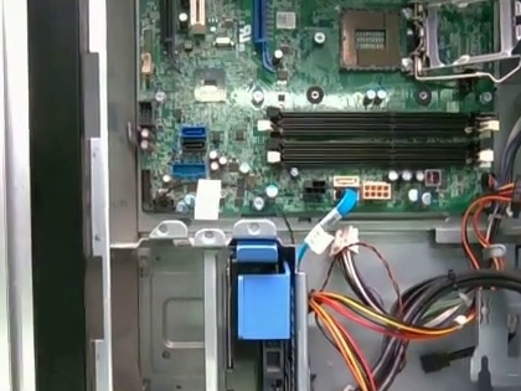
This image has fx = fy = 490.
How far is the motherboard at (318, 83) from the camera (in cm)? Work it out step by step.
Real size ~ 24.3 cm
Endpoints: (139, 83), (493, 83)
Size in the image = 493 - 139 = 354 px
Distance from the camera = focal length * real size / size in the image = 490 * 24.3 / 354 = 33.6 cm
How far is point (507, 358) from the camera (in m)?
0.301
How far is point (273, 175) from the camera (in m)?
0.335
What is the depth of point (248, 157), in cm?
33.5
